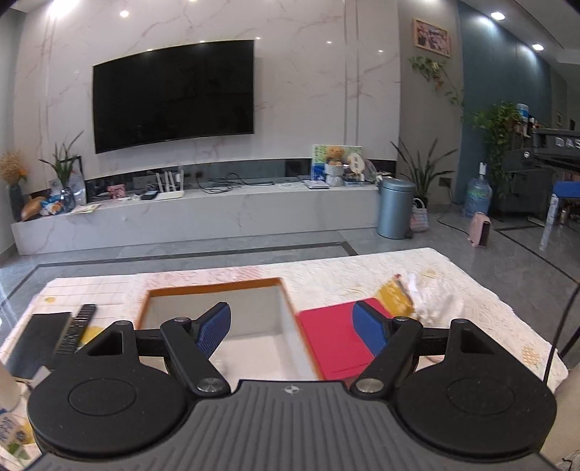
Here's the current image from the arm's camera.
Q1. please estimate depth for the red flat sheet at (334, 341)
A1. Roughly 28cm from the viewpoint.

Q2. Could you estimate how far the cloth-covered table at (326, 272) is from the camera?
A2. About 63cm from the camera.

Q3. Could you estimate how far the yellow packet at (394, 298) is from the camera?
A3. It's 45cm away.

Q4. How much farther than the remote control at (75, 328) is the wall television at (174, 94) from the camera?
A4. Roughly 106cm farther from the camera.

Q5. Quick one: depth of the blue bin at (394, 208)?
A5. Roughly 171cm.

Q6. Of the TV bench at (203, 214) and the surface at (347, 326), which one is farther from the camera?
A6. I'd go with the TV bench at (203, 214).

